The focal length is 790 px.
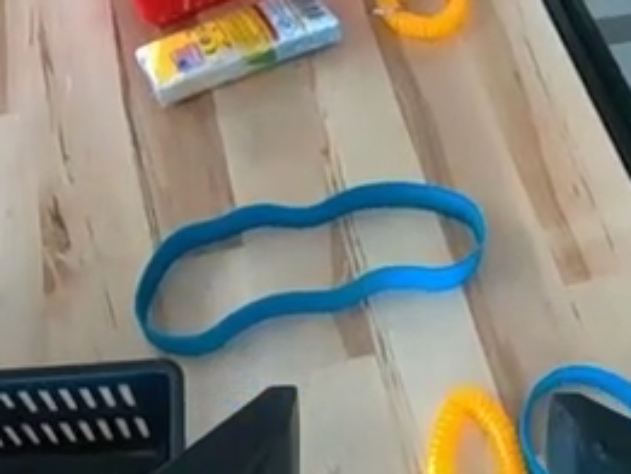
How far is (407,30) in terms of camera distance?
16.19 inches

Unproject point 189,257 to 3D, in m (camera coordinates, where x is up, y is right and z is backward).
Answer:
(-0.010, -0.055, -0.349)

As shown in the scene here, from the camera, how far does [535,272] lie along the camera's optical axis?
339mm

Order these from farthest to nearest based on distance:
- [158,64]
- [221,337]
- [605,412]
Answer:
[158,64], [221,337], [605,412]

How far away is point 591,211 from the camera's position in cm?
35.4

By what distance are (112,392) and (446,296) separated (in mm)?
144

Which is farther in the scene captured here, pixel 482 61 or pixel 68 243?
pixel 482 61

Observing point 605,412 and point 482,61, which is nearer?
point 605,412

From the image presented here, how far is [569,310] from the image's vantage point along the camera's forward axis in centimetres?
32.9

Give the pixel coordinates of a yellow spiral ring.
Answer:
(475, 472)

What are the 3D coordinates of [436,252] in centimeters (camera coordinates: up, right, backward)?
(-0.7, 5.4, -34.6)

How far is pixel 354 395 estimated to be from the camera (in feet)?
1.024

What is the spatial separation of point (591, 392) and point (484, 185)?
109 millimetres

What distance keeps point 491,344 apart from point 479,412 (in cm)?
3.4

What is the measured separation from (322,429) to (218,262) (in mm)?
89

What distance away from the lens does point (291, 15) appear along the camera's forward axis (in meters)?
0.399

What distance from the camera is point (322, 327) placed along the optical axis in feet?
1.078

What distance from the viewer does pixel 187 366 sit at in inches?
12.65

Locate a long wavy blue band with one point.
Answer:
(313, 272)
